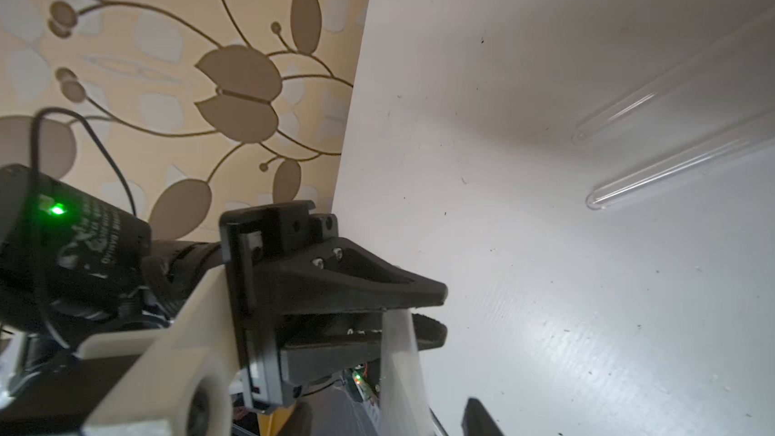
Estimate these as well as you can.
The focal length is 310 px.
Input: Measure the sideways offset of the test tube at (691, 159) from the jaws. Give it in m. Count right as positive.
Output: +0.180
Input: The test tube at (691, 159) is how far from the camera? Give it in m.
Output: 0.179
Input: What's the image-vertical offset of the test tube at (691, 159) from the gripper's line in the wrist camera? Give it in m. Count up as positive.
Output: +0.050
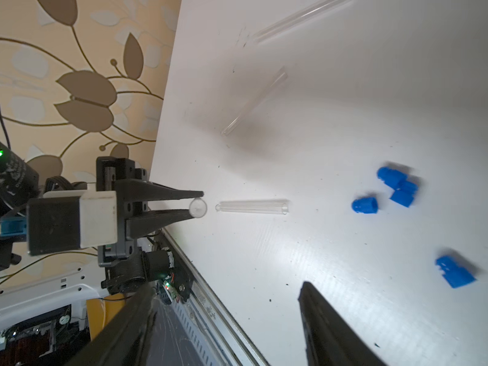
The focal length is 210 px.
Input: Measure the sideways offset of the bare test tube at (227, 206) from the jaws. Give it in m. Count right as positive.
Output: +0.009
Input: The bare test tube at (227, 206) is how far from the camera? Give it in m.
Output: 0.371
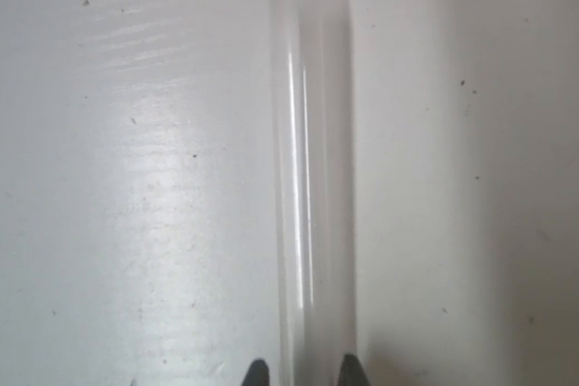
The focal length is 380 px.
Input: Measure the sideways offset of the bare tube at (313, 280) from the jaws. Give it in m. Count right as positive.
Output: +0.005
Input: The bare tube at (313, 280) is how far from the camera? Give it in m.
Output: 0.107
